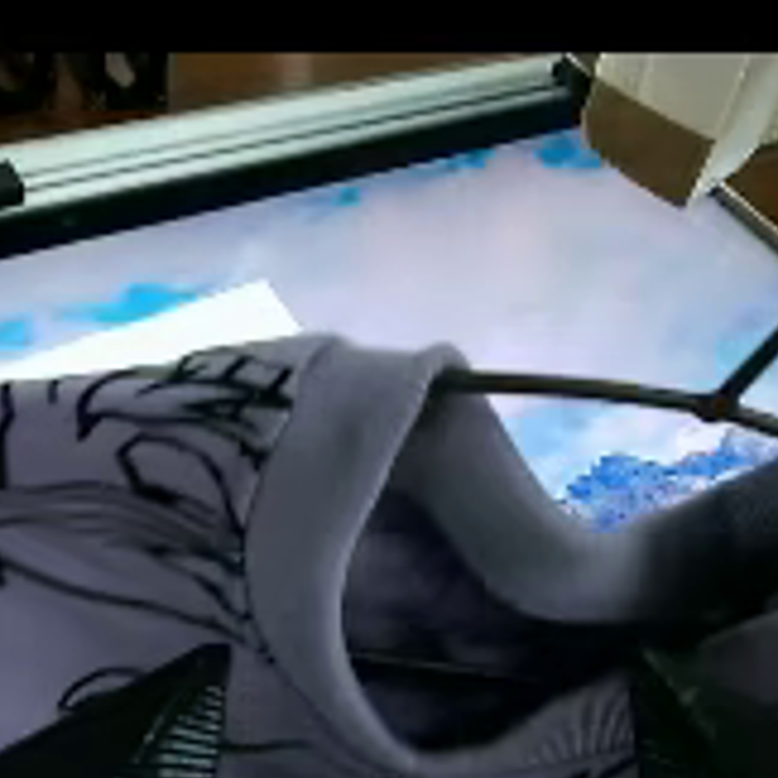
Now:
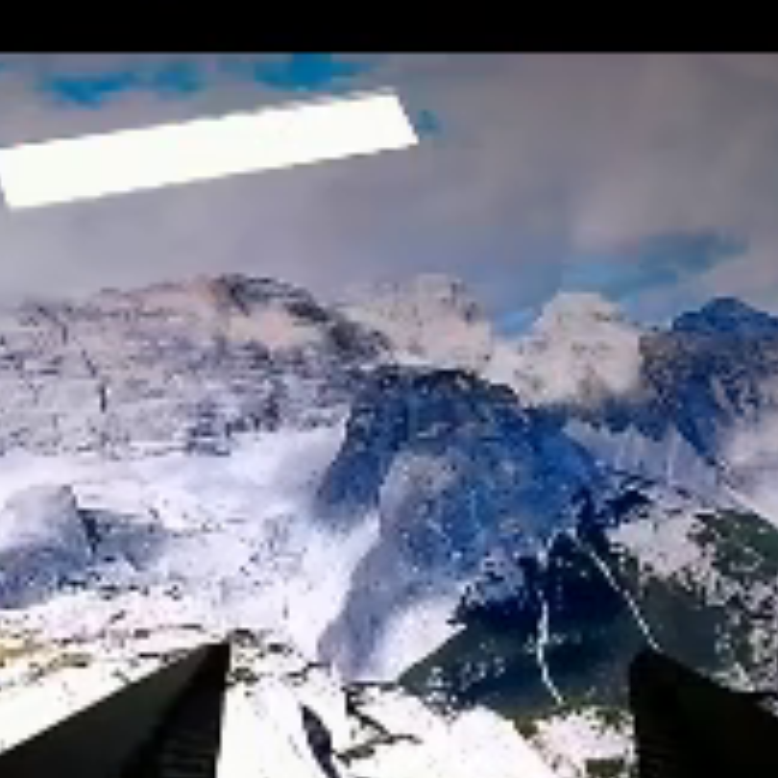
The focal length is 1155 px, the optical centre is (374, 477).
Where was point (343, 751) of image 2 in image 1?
out of view
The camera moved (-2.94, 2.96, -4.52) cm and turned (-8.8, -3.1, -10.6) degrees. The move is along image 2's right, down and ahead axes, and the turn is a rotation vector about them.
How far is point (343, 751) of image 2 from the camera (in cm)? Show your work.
Match in image 1: out of view, so can't triangulate
Depth by eye: about 57.8 cm
